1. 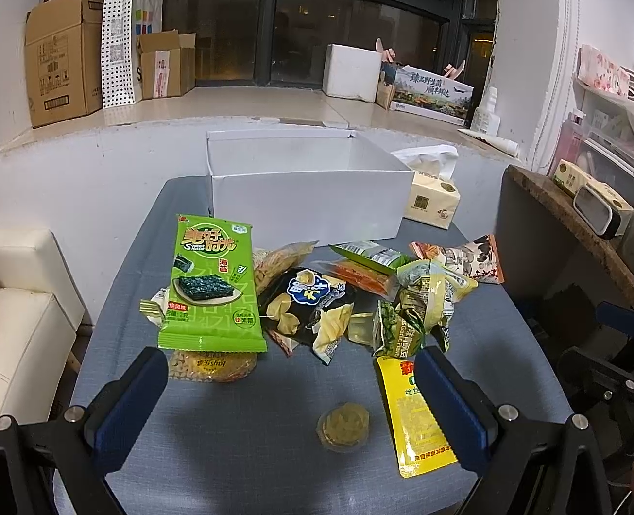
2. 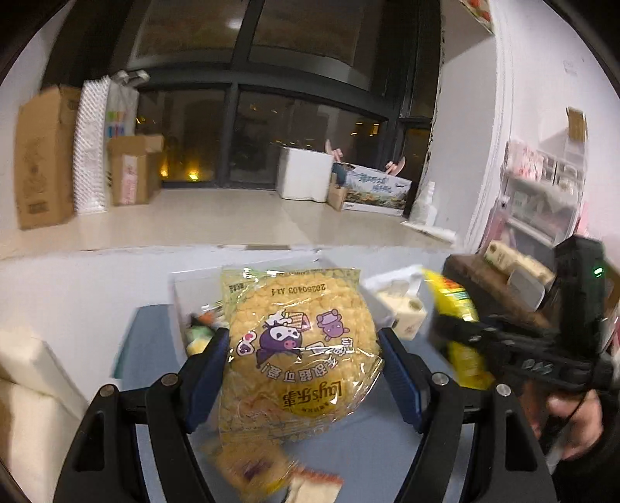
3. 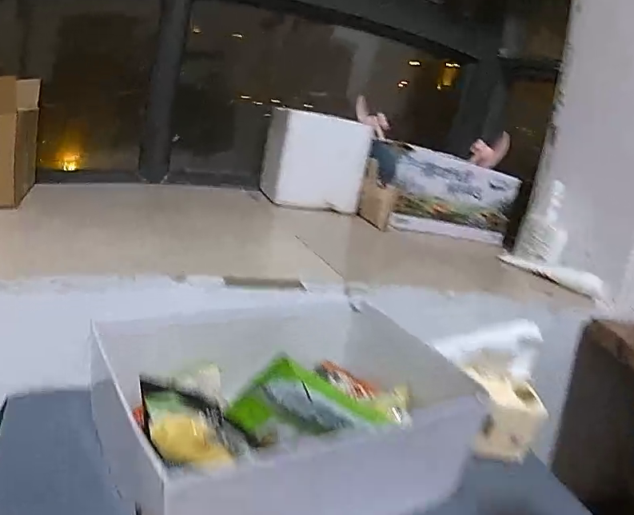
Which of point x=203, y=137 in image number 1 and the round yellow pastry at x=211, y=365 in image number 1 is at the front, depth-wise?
The round yellow pastry at x=211, y=365 in image number 1.
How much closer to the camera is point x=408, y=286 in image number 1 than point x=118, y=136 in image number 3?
60.1 cm.
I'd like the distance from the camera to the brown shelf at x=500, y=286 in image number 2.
About 50.0 cm.
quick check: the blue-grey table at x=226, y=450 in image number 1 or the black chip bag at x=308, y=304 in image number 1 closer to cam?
The blue-grey table.
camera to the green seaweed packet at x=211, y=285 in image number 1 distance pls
About 22.6 cm.
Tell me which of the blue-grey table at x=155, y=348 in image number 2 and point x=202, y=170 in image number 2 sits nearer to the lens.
The blue-grey table at x=155, y=348 in image number 2.
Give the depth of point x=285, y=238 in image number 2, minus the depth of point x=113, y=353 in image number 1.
24.2 cm.
